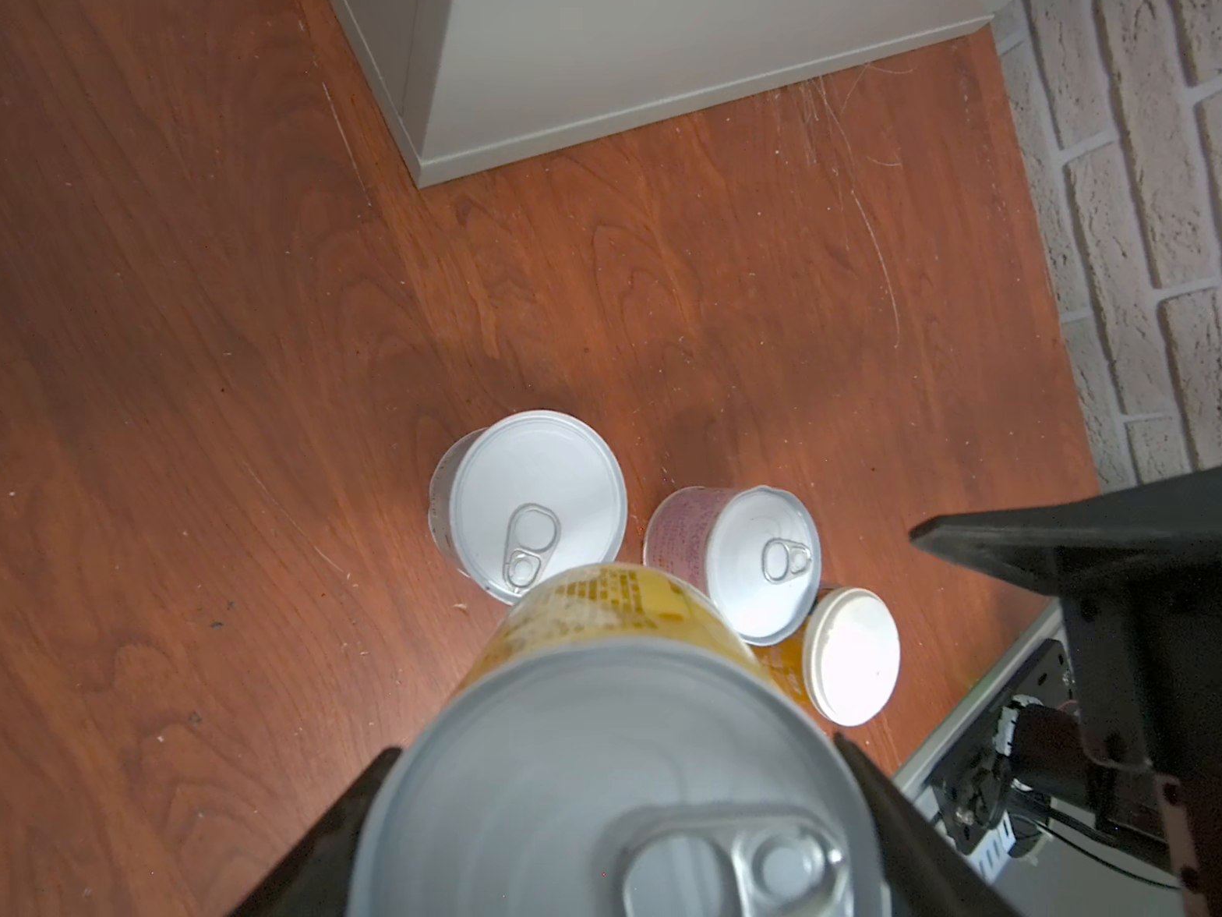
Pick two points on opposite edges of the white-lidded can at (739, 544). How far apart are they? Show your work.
True size ≈ 9.2 cm
Edge pixels: (672, 493), (813, 601)
Apparent size = √((813 - 672)² + (601 - 493)²) = 178 px
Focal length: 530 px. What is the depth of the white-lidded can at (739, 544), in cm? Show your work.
Depth = focal length × true size / apparent size = 530 × 9.2 / 178 = 27.4 cm
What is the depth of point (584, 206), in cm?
29.5
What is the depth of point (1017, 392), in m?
0.49
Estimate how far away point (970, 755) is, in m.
0.42
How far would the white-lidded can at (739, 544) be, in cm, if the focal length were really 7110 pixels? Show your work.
Depth = focal length × true size / apparent size = 7110 × 9.2 / 178 = 367.5 cm
